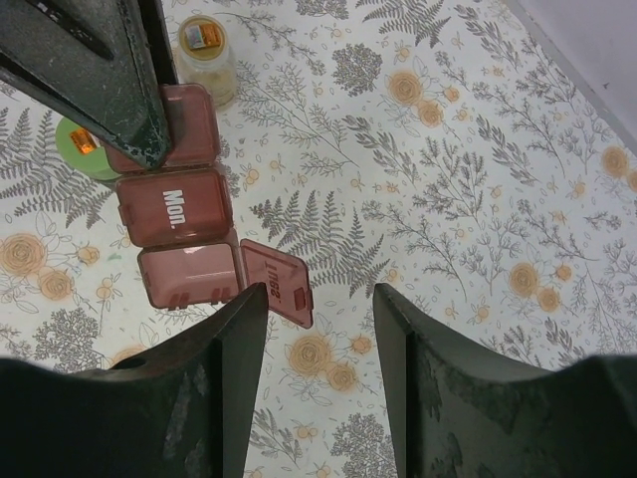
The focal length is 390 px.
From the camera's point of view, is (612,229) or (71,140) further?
(612,229)

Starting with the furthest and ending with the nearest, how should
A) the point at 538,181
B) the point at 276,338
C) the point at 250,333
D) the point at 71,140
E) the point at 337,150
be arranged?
1. the point at 538,181
2. the point at 337,150
3. the point at 276,338
4. the point at 71,140
5. the point at 250,333

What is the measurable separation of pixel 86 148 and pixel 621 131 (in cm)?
60.4

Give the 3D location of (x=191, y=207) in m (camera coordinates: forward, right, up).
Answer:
(0.146, -0.049, 0.013)

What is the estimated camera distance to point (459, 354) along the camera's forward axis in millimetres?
80

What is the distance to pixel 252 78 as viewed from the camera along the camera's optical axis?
0.412 m

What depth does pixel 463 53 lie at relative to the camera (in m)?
0.462

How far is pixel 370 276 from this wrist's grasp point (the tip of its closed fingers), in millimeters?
278

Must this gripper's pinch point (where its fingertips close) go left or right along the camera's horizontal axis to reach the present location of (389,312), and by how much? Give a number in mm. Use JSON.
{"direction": "right", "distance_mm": 21}

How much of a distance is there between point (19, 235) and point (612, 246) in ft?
2.162

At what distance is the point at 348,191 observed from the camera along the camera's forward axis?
1.389ft

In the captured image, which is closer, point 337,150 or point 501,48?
point 337,150

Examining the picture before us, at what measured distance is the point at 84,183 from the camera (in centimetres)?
37.4

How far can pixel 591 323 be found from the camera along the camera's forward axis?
46.9cm

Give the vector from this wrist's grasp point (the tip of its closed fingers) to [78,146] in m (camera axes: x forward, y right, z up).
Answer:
(0.127, -0.173, 0.088)

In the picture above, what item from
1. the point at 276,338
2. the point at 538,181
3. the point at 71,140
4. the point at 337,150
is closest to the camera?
the point at 71,140

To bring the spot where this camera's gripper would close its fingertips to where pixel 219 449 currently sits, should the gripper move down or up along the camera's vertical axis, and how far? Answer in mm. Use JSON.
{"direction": "down", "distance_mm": 25}

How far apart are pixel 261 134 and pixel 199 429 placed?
1.223ft

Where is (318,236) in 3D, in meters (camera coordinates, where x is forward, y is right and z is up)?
(0.414, -0.004, 0.007)

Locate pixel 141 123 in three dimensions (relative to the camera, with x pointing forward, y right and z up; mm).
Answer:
(129, -60, 40)

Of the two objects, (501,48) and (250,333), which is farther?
(501,48)

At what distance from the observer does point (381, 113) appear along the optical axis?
0.437m

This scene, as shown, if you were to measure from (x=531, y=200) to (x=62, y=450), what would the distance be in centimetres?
51.4

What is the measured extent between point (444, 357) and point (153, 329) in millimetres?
360

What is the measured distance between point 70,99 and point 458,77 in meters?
0.441

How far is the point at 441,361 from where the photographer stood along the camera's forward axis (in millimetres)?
74

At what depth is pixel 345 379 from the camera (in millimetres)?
409
